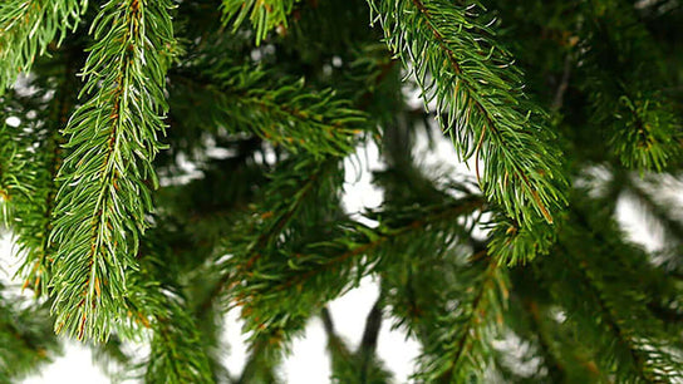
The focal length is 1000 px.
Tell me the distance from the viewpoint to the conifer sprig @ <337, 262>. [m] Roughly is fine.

About 0.53 m

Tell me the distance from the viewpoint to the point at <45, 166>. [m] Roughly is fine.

About 0.47 m

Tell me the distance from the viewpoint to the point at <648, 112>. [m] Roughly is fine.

About 0.47 m

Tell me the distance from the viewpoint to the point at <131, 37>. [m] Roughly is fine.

About 0.40 m

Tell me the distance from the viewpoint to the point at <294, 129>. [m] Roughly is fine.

About 0.51 m

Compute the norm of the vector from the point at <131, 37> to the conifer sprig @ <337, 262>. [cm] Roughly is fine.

About 18 cm

